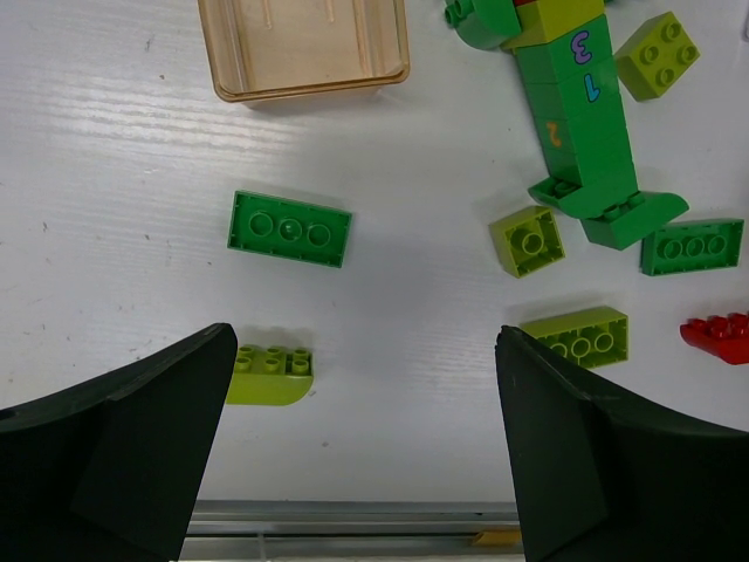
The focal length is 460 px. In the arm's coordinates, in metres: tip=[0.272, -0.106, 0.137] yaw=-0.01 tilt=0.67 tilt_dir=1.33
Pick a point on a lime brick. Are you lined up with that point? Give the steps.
Lime brick: at (659, 53)
Where the gripper would land if lowered straight down: (328, 266)
Gap right in the picture ≈ 0.180 m
Gap up in the picture ≈ 0.118 m
Picture right, in the arm's axes = (cos(yaw), sin(yaw)) = (cos(-0.01), sin(-0.01)) = (1.000, -0.010)
Picture up, in the arm's axes = (-sin(yaw), cos(yaw)) = (0.010, 1.000)
Move = gap right · picture right + gap up · picture up = 0.180 · (1.000, -0.010) + 0.118 · (0.010, 1.000) = (0.181, 0.116) m
Target = tip + move = (0.272, -0.106) + (0.181, 0.116) = (0.453, 0.010) m
Distance to move = √(0.181² + 0.116²) = 0.215 m
Lined up (within 0.02 m)? 0.215 ≥ 0.02, so no
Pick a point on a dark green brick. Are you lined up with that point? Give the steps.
Dark green brick: at (550, 63)
Where the gripper would land if lowered straight down: (328, 266)
Gap right in the picture ≈ 0.106 m
Gap up in the picture ≈ 0.104 m
Picture right, in the arm's axes = (cos(yaw), sin(yaw)) = (cos(-0.01), sin(-0.01)) = (1.000, -0.010)
Picture up, in the arm's axes = (-sin(yaw), cos(yaw)) = (0.010, 1.000)
Move = gap right · picture right + gap up · picture up = 0.106 · (1.000, -0.010) + 0.104 · (0.010, 1.000) = (0.107, 0.103) m
Target = tip + move = (0.272, -0.106) + (0.107, 0.103) = (0.379, -0.003) m
Distance to move = √(0.107² + 0.103²) = 0.149 m
Lined up (within 0.02 m)? 0.149 ≥ 0.02, so no
